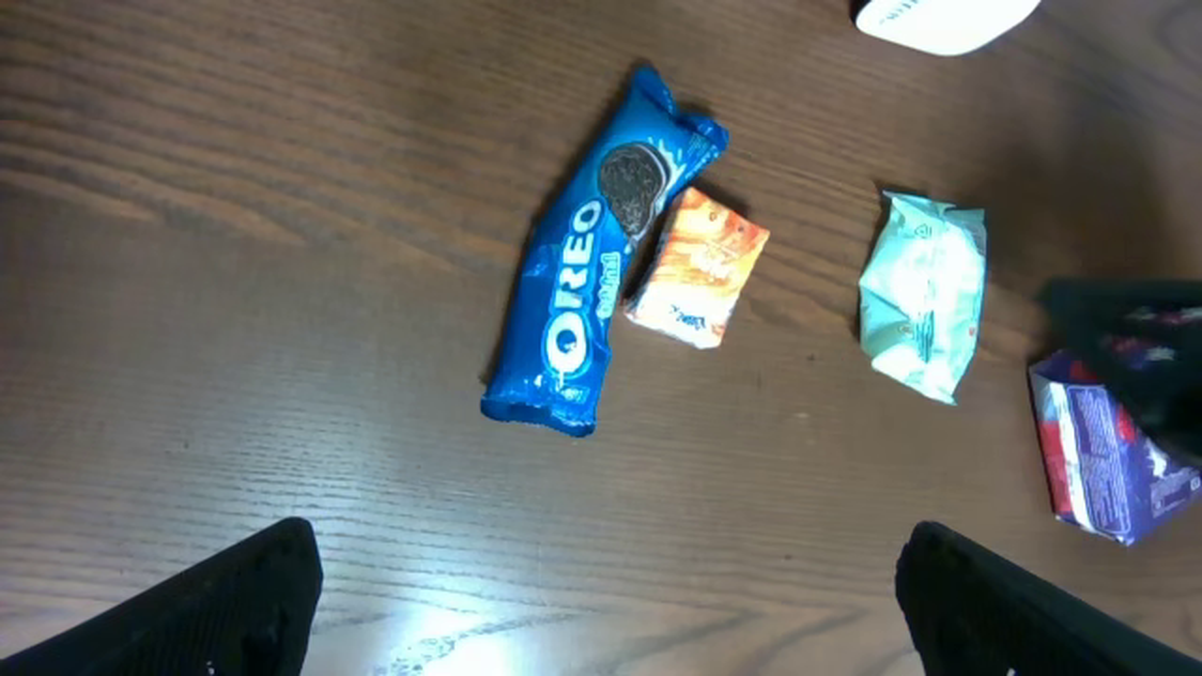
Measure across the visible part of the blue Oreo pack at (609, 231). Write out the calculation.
Real size ≈ 18.6 cm
Edge pixels: (521, 421), (671, 100)
Apparent size = √((671 - 521)² + (421 - 100)²) = 354 px
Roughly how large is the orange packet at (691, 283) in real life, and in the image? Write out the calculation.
Real size ≈ 7.2 cm
Edge pixels: (668, 333), (728, 208)
Apparent size = √((728 - 668)² + (333 - 208)²) = 139 px
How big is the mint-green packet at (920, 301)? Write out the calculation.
Real size ≈ 11.3 cm
Edge pixels: (902, 382), (942, 204)
Apparent size = √((942 - 902)² + (382 - 204)²) = 182 px
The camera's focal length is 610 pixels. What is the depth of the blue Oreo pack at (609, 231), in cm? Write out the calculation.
Depth = focal length × real size / apparent size = 610 × 18.6 / 354 = 32.1 cm
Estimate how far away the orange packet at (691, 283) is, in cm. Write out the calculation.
Depth = focal length × real size / apparent size = 610 × 7.2 / 139 = 31.6 cm
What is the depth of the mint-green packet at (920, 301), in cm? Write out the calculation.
Depth = focal length × real size / apparent size = 610 × 11.3 / 182 = 37.9 cm
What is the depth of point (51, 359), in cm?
26.7
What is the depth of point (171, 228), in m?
0.28
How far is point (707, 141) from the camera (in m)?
0.32
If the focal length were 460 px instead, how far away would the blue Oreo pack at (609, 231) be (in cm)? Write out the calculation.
Depth = focal length × real size / apparent size = 460 × 18.6 / 354 = 24.2 cm
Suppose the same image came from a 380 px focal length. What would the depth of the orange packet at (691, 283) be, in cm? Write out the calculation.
Depth = focal length × real size / apparent size = 380 × 7.2 / 139 = 19.7 cm
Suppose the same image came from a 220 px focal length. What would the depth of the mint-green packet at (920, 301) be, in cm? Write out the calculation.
Depth = focal length × real size / apparent size = 220 × 11.3 / 182 = 13.7 cm
